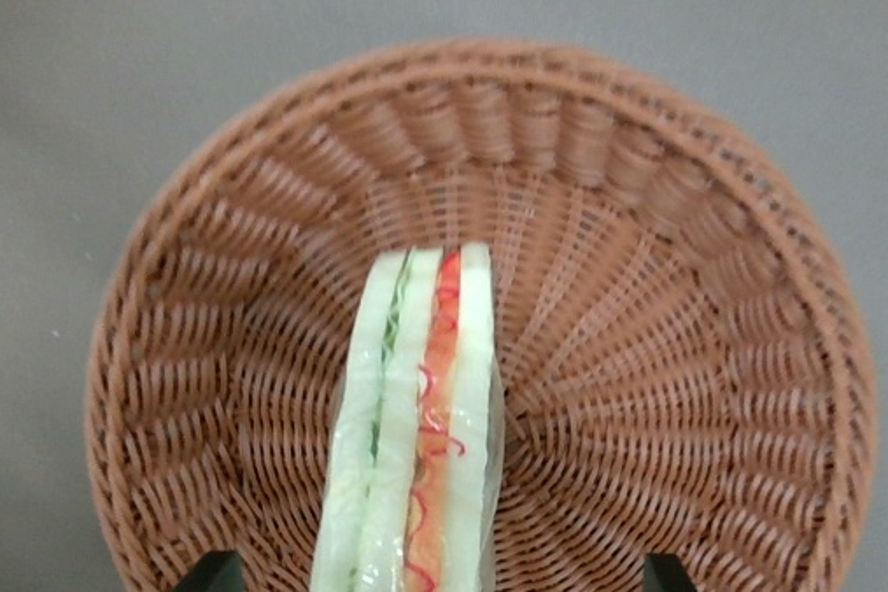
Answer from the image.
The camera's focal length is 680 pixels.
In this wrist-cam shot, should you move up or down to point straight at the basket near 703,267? Nudge it up.
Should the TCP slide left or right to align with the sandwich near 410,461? Easy: left.
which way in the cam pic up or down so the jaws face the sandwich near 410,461 Should be up.
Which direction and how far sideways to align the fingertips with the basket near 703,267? I'd say 0.096 m right.
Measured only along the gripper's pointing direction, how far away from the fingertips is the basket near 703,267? Something like 0.125 m.
